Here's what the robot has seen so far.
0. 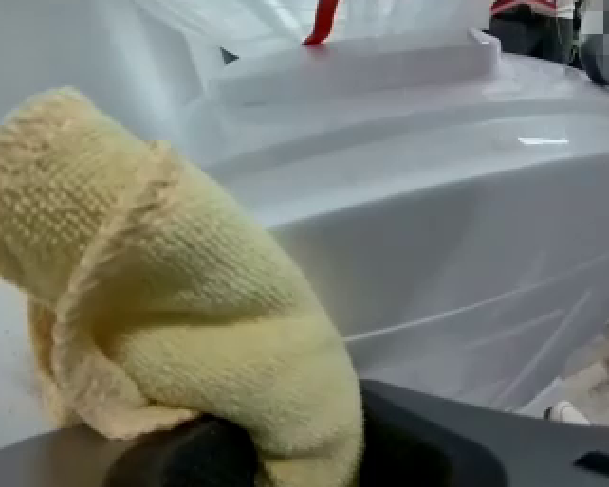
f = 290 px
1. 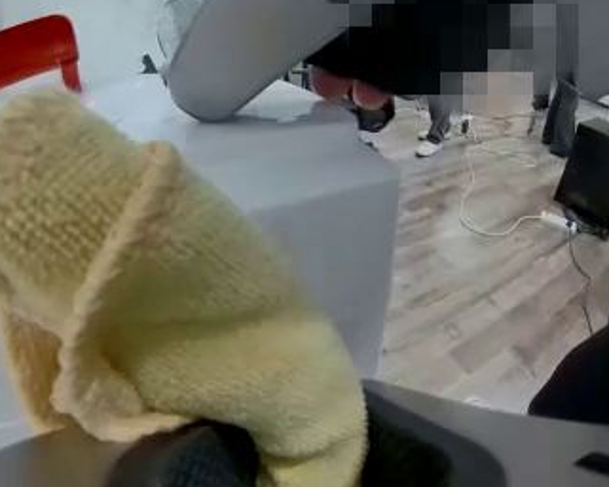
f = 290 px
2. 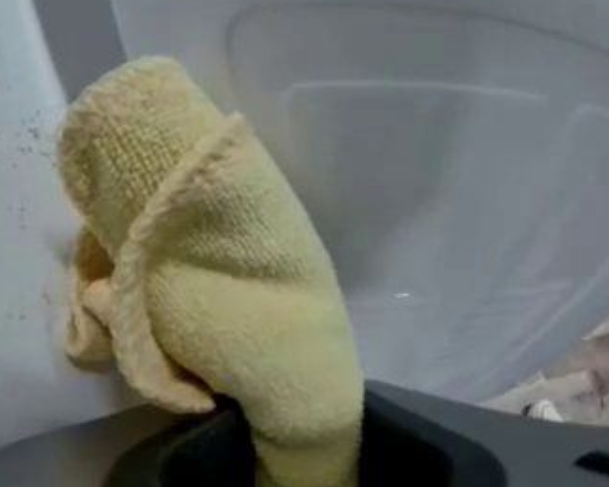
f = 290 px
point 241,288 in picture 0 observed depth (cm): 6.3
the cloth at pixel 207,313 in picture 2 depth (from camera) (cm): 6.4
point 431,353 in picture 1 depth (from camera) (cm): 86.1
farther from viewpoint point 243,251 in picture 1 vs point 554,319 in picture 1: point 554,319 in picture 1
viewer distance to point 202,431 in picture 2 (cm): 6.1
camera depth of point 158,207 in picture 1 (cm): 5.3
